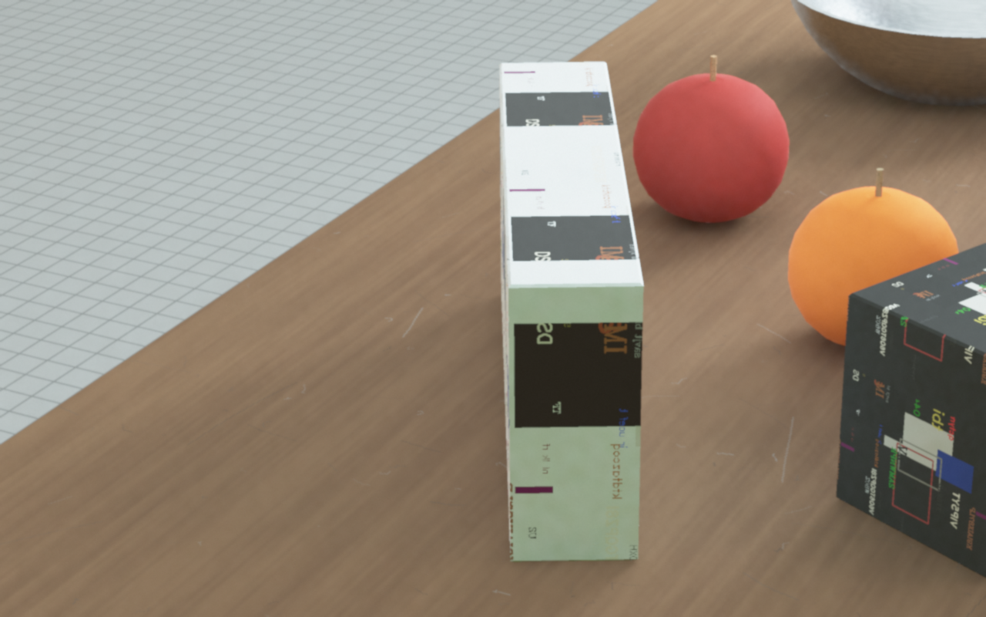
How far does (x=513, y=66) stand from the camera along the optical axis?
84.3 centimetres

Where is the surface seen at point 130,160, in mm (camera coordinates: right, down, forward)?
(-434, -177, 2765)

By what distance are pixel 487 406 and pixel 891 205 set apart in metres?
0.160

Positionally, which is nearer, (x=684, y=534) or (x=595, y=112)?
(x=684, y=534)

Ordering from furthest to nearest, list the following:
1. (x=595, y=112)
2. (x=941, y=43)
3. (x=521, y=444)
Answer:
1. (x=941, y=43)
2. (x=595, y=112)
3. (x=521, y=444)

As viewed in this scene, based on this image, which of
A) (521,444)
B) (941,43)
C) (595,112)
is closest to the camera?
(521,444)

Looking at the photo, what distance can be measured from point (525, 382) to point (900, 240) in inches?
7.40

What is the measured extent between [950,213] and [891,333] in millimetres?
267

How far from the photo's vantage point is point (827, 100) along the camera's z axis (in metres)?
1.079

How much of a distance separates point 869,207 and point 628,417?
173mm

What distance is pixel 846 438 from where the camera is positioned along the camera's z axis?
2.397 feet

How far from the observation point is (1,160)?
2771mm

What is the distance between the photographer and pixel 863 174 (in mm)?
995

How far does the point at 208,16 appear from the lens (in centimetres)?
326.7

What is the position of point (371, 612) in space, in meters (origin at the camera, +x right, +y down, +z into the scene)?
(-0.036, 0.090, 0.684)

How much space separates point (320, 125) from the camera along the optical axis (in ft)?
9.408

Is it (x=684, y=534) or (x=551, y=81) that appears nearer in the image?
(x=684, y=534)

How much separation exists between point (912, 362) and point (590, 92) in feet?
0.580

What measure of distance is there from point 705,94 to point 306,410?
22.6 centimetres

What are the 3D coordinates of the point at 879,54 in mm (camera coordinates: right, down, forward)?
(174, -114, 1037)

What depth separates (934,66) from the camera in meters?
1.030

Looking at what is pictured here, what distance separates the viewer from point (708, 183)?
91.7cm
